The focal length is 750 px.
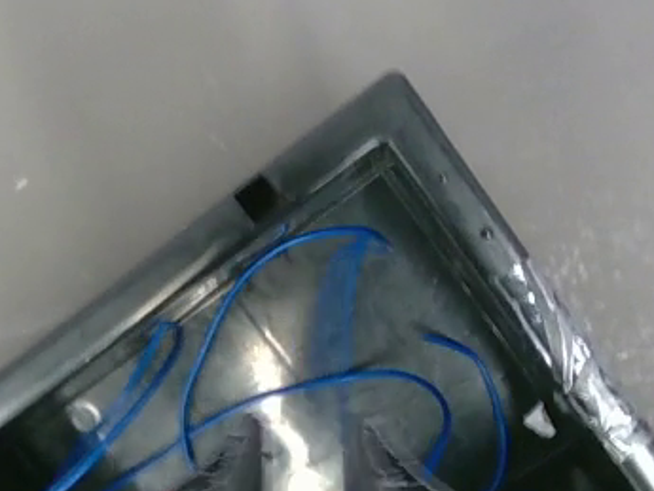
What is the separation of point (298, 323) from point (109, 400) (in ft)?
0.207

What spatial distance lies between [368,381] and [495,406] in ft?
0.124

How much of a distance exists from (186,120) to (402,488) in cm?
14.8

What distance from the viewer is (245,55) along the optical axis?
0.717 feet

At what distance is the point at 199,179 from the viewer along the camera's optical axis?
0.726ft

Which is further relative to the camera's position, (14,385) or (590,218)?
(590,218)

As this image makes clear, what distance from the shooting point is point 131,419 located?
222 mm

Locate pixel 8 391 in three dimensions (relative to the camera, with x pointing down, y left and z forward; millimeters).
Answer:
(30, 65, 147)

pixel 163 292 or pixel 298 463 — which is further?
pixel 298 463

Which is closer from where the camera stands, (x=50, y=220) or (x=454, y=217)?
(x=454, y=217)

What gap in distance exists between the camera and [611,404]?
138mm

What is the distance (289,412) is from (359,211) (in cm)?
6.3

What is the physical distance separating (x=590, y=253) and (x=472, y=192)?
3.59 inches

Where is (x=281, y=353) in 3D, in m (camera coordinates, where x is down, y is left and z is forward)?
(0.032, 0.014, 0.219)

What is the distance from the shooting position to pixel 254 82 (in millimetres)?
219

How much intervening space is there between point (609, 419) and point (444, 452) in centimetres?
8.5

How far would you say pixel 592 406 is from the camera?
13.8cm

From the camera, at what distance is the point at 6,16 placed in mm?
223

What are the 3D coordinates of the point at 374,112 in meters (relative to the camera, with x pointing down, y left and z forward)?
(-0.024, -0.009, 0.139)

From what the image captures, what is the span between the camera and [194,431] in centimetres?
22.2

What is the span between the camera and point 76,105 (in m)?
0.223
